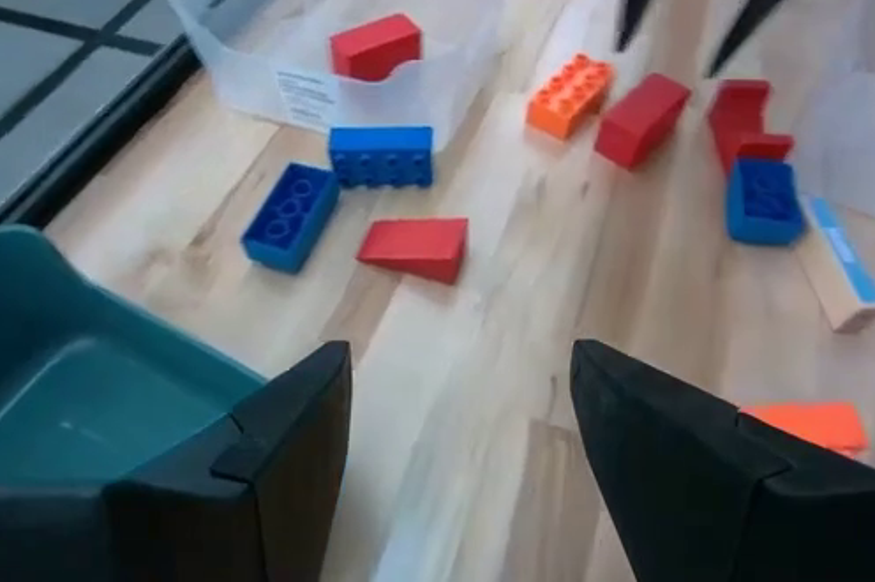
Q1. Was the camera aimed too far left to have the teal tray at (14, 371) centred?
A1. no

Q2. Treating the picture as a map oriented with north at the top, which is further south: the red block at (376, 46) or the red wedge?
A2. the red wedge

Q3. Once the photo is flipped left to right, which side of the frame holds the teal tray at (14, 371), right or left?
A3. right

Q4. Does a band rising from the image's bottom edge touch the red block at (376, 46) before it touches the red wedge?
A4. no

